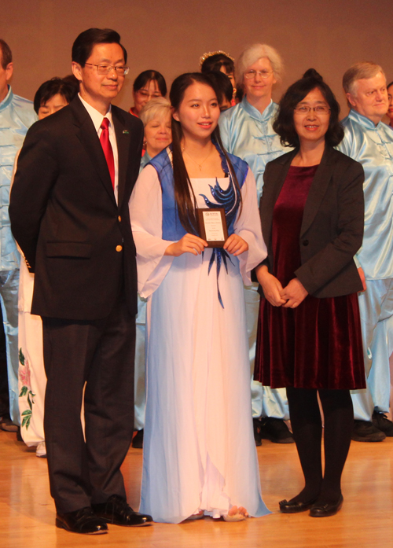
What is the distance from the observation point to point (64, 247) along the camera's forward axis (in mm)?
4863

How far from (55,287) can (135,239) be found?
1.52ft

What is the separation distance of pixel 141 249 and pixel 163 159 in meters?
0.35

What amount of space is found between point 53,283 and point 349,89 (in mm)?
3073

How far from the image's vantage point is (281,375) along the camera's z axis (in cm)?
532

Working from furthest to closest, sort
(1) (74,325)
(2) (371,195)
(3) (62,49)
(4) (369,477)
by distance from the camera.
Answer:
(3) (62,49), (2) (371,195), (4) (369,477), (1) (74,325)

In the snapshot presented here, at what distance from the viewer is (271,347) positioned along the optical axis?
211 inches

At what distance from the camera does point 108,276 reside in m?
5.01

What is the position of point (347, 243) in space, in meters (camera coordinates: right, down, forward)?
(0.54, -0.11, 5.20)

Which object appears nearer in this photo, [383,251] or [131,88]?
[383,251]

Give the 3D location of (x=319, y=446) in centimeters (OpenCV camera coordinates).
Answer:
(46, 64, 538)

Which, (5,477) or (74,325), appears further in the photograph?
(5,477)

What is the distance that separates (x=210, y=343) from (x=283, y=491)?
0.93 metres

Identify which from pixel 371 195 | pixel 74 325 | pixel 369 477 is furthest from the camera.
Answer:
pixel 371 195

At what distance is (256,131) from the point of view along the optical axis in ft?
23.8

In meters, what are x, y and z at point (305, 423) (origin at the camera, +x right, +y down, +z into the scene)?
(0.41, 0.56, 5.40)

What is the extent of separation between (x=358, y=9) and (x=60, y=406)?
738 centimetres

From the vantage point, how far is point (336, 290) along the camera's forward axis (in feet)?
17.1

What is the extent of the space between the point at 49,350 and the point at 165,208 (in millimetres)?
676

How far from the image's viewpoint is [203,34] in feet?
36.6

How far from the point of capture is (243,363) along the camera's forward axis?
5365 mm

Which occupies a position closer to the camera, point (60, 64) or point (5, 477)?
point (5, 477)

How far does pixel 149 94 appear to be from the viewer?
8.32 m
